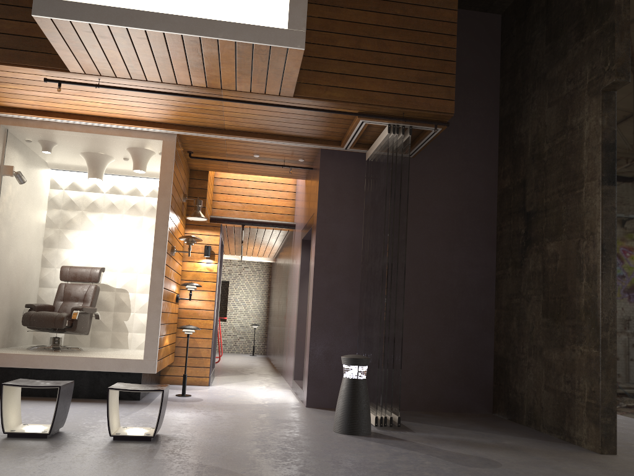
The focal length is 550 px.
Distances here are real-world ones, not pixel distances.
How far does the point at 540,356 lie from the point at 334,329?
2.24 meters

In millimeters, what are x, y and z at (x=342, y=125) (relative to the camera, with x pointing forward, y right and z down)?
(5824, 273, -1485)

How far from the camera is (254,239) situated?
10.7 meters

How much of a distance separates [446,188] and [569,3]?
2.31 metres

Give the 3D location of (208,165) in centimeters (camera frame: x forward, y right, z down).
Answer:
(764, -151, -140)

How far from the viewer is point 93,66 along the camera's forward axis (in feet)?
15.6

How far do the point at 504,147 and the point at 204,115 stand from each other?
3647mm

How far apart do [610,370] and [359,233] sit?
3.03 meters

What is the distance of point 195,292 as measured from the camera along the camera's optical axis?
779cm

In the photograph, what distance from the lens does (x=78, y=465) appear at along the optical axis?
3.41m

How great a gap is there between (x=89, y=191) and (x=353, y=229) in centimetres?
383

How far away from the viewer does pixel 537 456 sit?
4.41 meters

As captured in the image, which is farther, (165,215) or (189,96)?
(165,215)

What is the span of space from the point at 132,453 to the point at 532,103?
5.39 m

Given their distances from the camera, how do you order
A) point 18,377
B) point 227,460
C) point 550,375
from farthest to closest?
point 18,377, point 550,375, point 227,460

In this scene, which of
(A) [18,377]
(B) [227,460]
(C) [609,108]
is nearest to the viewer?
(B) [227,460]

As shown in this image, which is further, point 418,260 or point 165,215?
point 418,260

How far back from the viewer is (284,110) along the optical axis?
551cm

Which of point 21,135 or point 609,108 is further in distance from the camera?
point 21,135

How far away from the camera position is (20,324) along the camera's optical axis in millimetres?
6921

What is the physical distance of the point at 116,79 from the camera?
4.98 meters

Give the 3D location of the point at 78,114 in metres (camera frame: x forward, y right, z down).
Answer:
(5.95, -2.58, -1.63)

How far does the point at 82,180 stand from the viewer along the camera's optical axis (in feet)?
25.2
